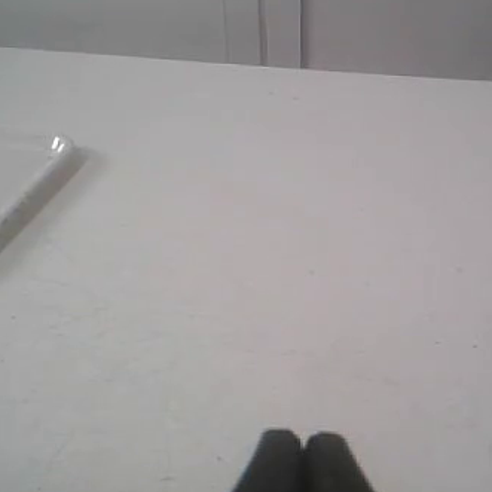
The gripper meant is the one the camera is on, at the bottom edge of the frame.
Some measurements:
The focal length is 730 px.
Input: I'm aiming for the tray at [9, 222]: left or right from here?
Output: left
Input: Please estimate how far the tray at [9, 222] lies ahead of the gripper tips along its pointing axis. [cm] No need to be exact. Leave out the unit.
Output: 36
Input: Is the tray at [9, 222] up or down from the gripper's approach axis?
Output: down
